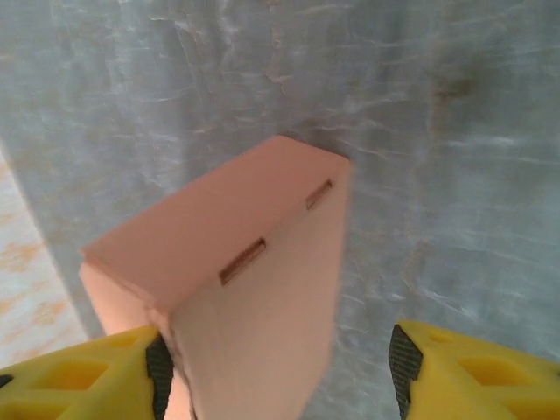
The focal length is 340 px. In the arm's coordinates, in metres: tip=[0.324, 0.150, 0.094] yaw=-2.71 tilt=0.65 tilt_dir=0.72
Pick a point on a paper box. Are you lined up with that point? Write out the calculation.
Paper box: at (230, 264)
Spot straight below the gripper: (394, 201)
Gap right in the picture ≈ -0.021 m
Gap up in the picture ≈ 0.014 m (as if seen from straight overhead; perspective puts the point's pixel below the landing spot)
Picture right, in the arm's axes = (cos(yaw), sin(yaw)) = (cos(-2.71), sin(-2.71)) = (-0.908, -0.418)
Picture up, in the arm's axes = (-sin(yaw), cos(yaw)) = (0.418, -0.908)
Move = gap right × picture right + gap up × picture up = -0.021 × (-0.908, -0.418) + 0.014 × (0.418, -0.908) = (0.025, -0.004) m
New position = tip + move = (0.324, 0.150) + (0.025, -0.004) = (0.349, 0.146) m
Length of the move = √(0.025² + (-0.004)²) = 0.025 m
Lined up (within 0.02 m)? 0.025 ≥ 0.02, so no
